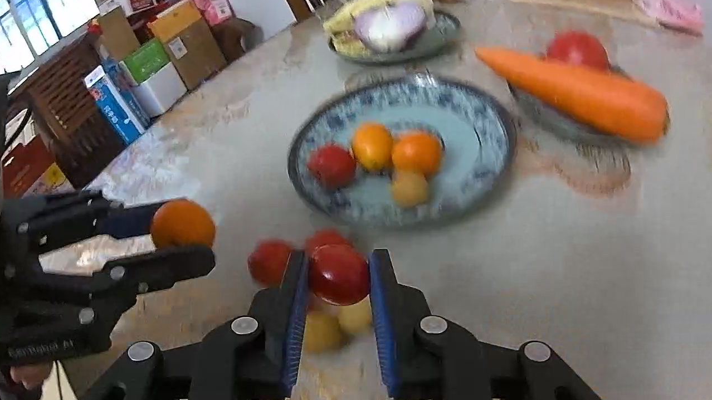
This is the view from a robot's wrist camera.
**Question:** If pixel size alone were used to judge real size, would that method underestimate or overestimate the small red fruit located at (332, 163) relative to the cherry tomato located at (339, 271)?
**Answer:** underestimate

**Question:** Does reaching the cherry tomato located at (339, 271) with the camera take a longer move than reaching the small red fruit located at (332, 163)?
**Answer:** no

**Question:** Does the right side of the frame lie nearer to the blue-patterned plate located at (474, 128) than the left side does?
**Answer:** yes

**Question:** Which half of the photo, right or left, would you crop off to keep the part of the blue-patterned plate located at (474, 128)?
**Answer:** left

